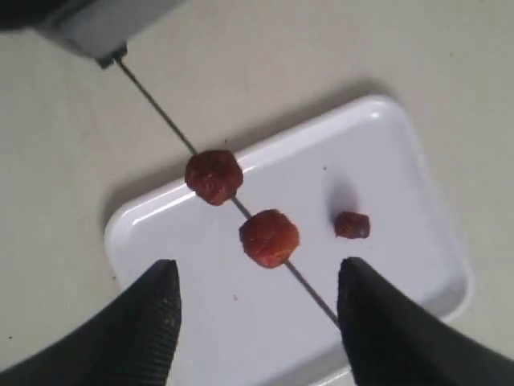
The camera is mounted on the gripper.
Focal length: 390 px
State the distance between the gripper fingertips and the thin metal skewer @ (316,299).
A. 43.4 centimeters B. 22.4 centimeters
B
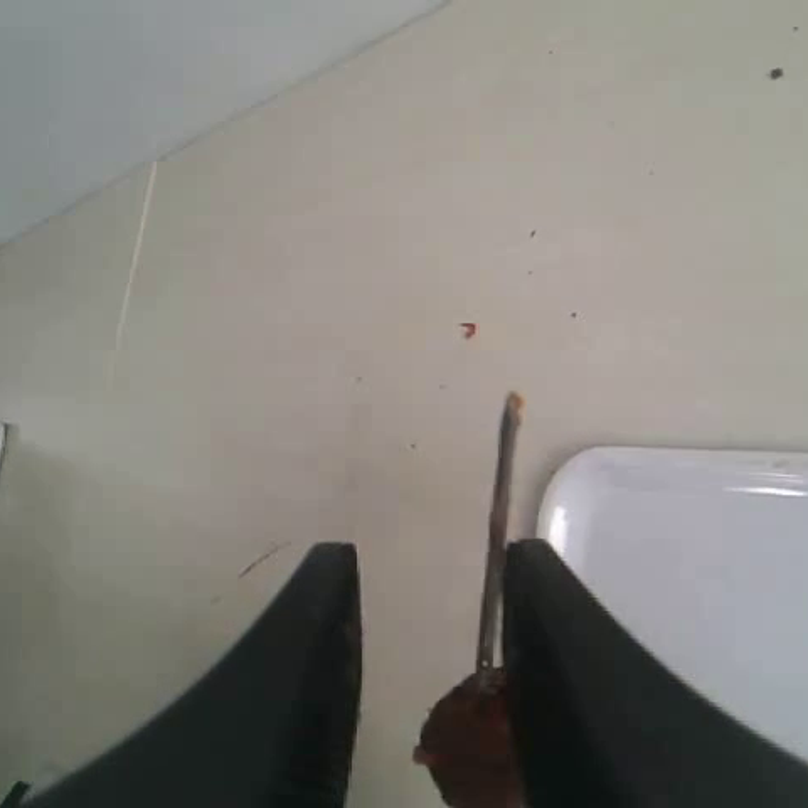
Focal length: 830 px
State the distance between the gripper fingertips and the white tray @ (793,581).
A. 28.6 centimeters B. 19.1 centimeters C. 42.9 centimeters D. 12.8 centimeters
B
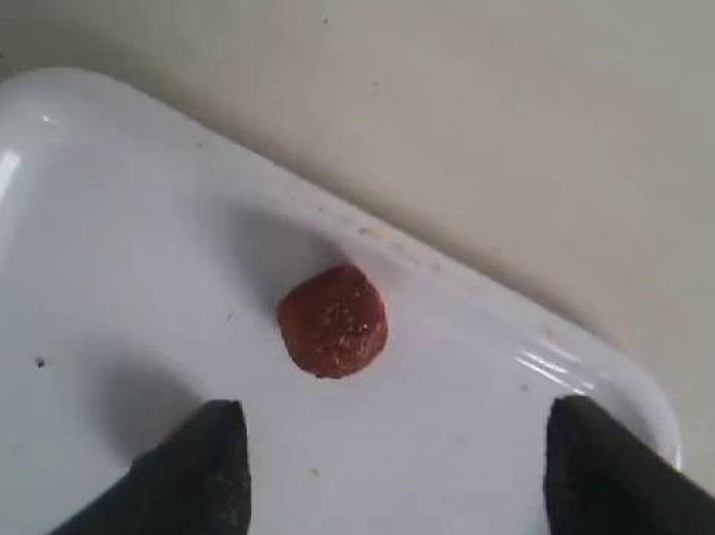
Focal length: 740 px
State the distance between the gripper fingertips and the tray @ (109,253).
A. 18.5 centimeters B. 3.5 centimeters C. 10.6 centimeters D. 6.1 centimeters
C
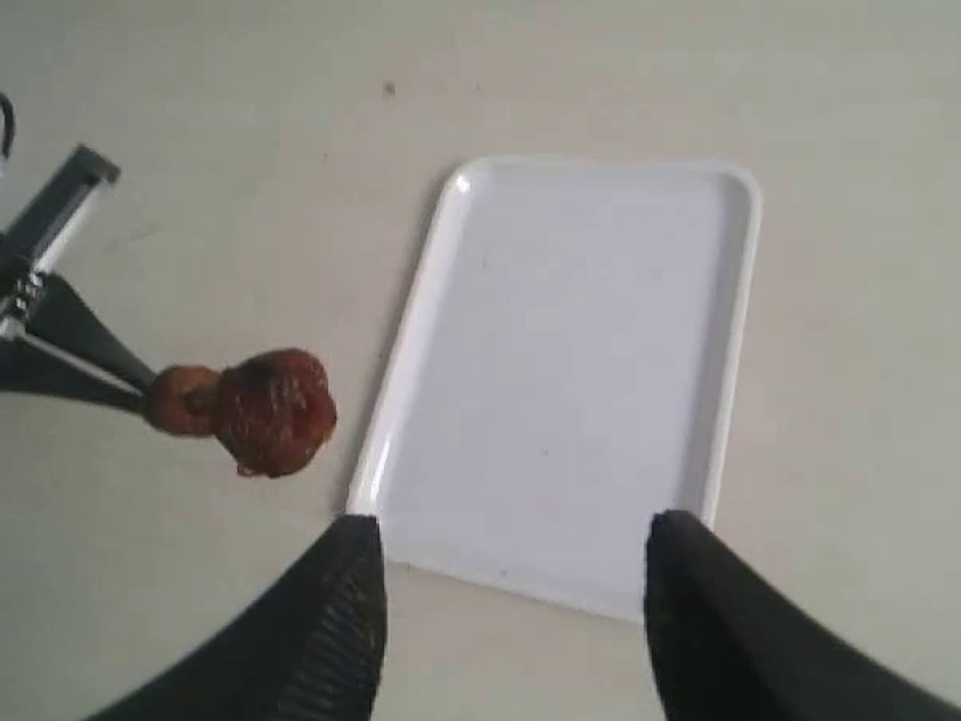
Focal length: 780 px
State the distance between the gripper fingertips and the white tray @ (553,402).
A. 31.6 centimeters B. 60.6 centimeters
A
